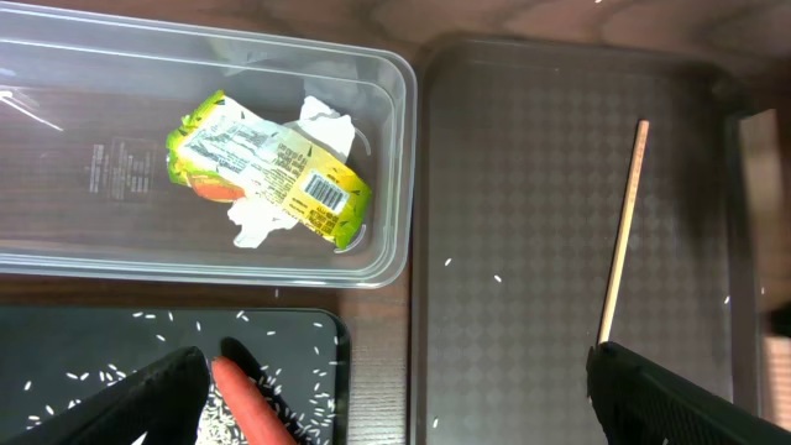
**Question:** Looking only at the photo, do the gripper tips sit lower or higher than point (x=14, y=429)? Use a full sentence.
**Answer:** The gripper tips are higher in the photo.

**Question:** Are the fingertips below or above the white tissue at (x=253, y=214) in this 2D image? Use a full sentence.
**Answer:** The fingertips appear below the white tissue at (x=253, y=214) in the 2D image.

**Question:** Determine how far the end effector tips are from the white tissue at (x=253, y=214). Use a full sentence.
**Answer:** Measured from the fingertips, the white tissue at (x=253, y=214) is 8.8 in away.

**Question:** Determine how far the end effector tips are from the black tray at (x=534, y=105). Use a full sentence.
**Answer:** Measured from the fingertips, the black tray at (x=534, y=105) is 11.8 in away.

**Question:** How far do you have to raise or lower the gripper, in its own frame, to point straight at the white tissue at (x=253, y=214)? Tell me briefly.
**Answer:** You'd move 2.0 in down.

